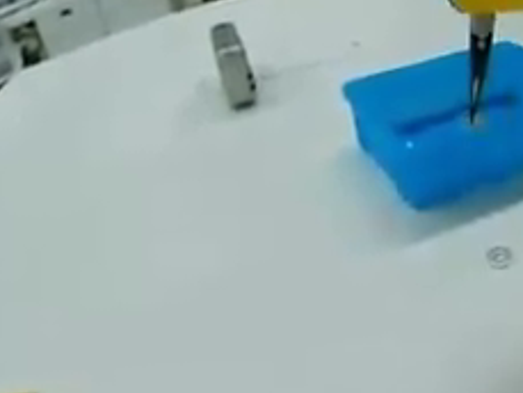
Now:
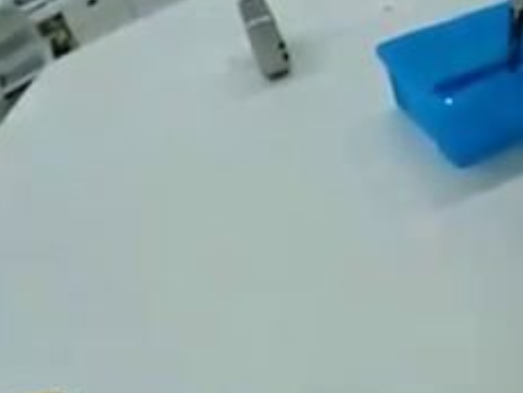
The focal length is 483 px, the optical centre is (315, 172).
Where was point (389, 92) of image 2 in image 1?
[352, 131]
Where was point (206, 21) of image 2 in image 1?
[177, 45]
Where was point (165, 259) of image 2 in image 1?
[123, 280]
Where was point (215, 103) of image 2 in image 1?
[181, 128]
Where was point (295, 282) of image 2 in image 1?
[250, 311]
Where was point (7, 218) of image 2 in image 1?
out of view
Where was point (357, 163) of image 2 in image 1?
[316, 198]
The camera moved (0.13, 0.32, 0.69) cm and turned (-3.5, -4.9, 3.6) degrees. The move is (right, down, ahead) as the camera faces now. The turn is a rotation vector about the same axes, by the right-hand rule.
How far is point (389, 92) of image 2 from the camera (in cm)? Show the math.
Same point in image 1: (352, 131)
Lens distortion: small
With the camera's turn undone = (352, 131) rotated by (3.5, 4.9, -3.6) degrees = (391, 97)
Parallax in y = 97 − 92 = 5 px, too small to triangulate
Depth ≈ 41.0 cm
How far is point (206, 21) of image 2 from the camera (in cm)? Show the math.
Same point in image 1: (177, 45)
Lens distortion: too large to triangulate
Depth ≈ 79.2 cm
